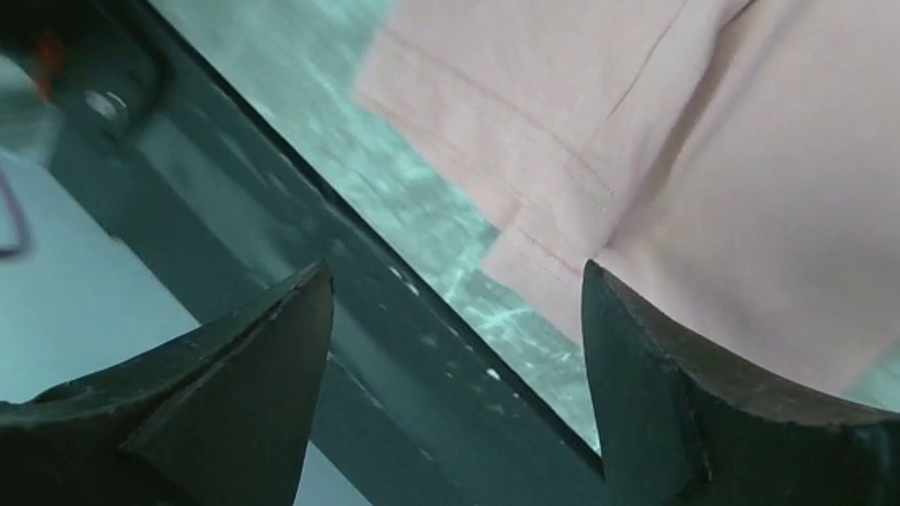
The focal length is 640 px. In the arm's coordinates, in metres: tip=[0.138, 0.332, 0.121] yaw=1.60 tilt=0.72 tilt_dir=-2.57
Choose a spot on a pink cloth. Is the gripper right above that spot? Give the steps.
Pink cloth: at (681, 42)
Going straight down, the gripper lands at: (581, 182)
Gap right in the picture ≈ 0.033 m
Gap up in the picture ≈ 0.052 m
Picture right, in the arm's axes = (cos(yaw), sin(yaw)) = (cos(1.60), sin(1.60)) = (-0.029, 1.000)
Picture up, in the arm's axes = (-sin(yaw), cos(yaw)) = (-1.000, -0.029)
Move = gap right × picture right + gap up × picture up = 0.033 × (-0.029, 1.000) + 0.052 × (-1.000, -0.029) = (-0.053, 0.031) m
Target = tip + move = (0.138, 0.332) + (-0.053, 0.031) = (0.085, 0.363) m
Length of the move = √((-0.053)² + 0.031²) = 0.061 m
Lined up (within 0.02 m)? 0.061 ≥ 0.02, so no
